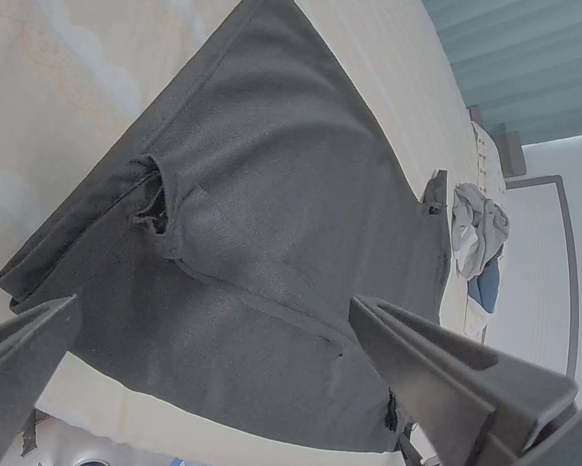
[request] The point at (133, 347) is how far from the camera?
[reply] 130 millimeters
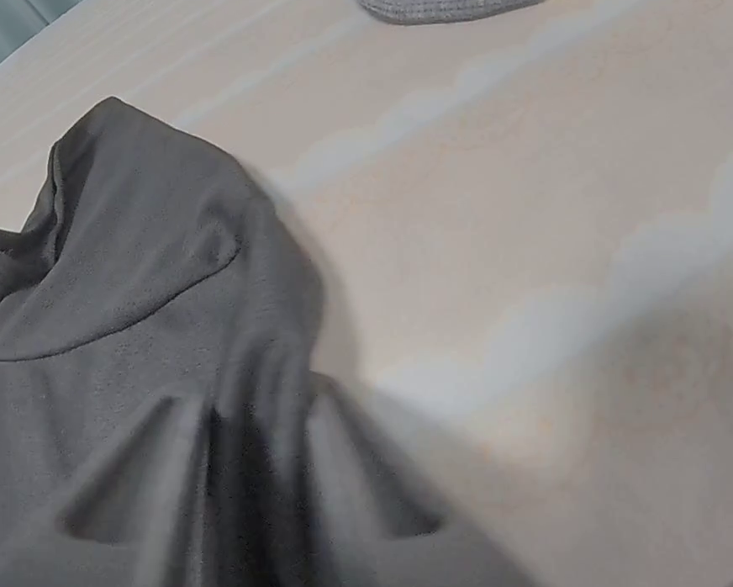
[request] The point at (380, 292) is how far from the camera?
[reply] 106 millimeters
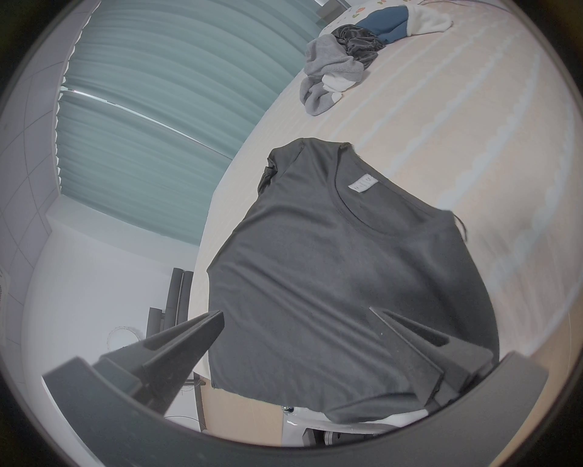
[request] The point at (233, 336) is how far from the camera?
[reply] 304 millimeters
